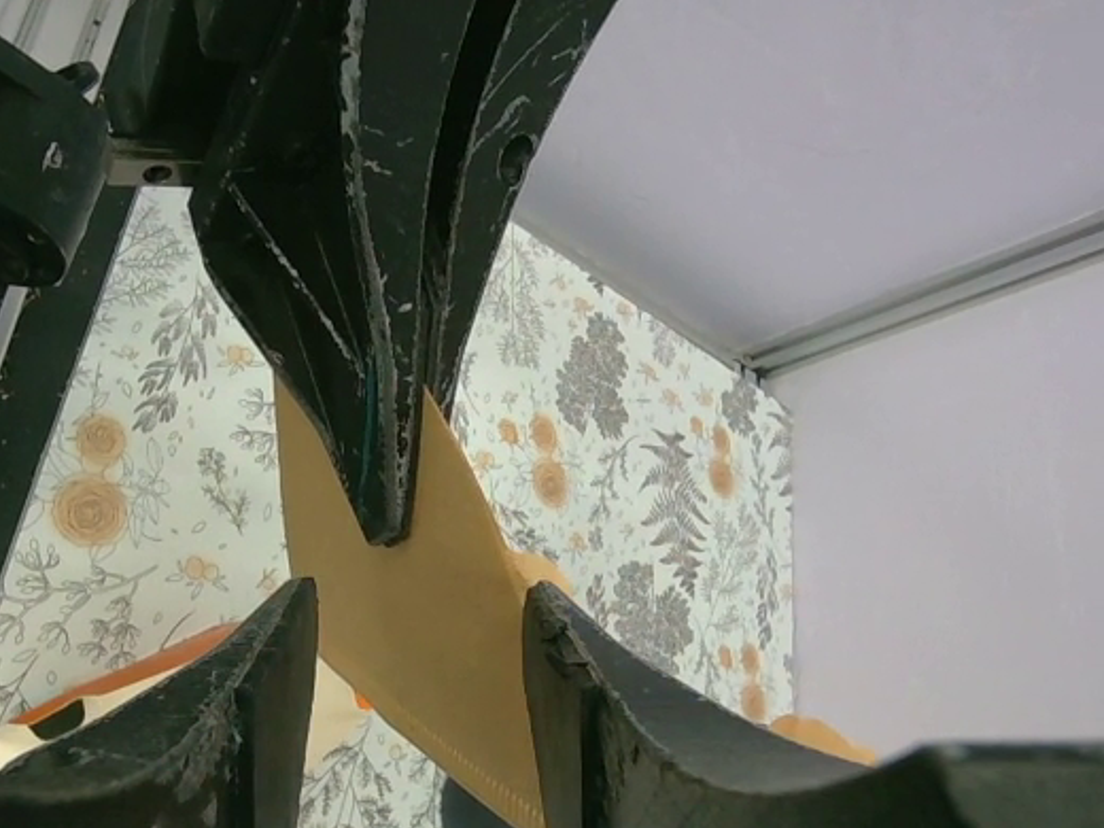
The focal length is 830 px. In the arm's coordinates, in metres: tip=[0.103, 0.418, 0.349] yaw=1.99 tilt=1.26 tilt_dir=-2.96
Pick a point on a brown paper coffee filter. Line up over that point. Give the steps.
Brown paper coffee filter: pixel (421, 616)
Spot straight below the gripper: (3, 700)
Gap right in the picture ≈ 0.022 m
Gap up in the picture ≈ 0.002 m
Picture right, in the arm's axes = (cos(yaw), sin(yaw)) = (cos(1.99), sin(1.99)) = (-0.407, 0.913)
Picture up, in the arm's axes = (-sin(yaw), cos(yaw)) = (-0.913, -0.407)
Move = gap right * picture right + gap up * picture up = 0.022 * (-0.407, 0.913) + 0.002 * (-0.913, -0.407) = (-0.011, 0.019) m
Goal = tip + move = (0.103, 0.418) + (-0.011, 0.019) = (0.092, 0.437) m
Length of the move = sqrt((-0.011)^2 + 0.019^2) = 0.022 m
Lined up before moving (within 0.02 m)? 0.022 >= 0.02, so no
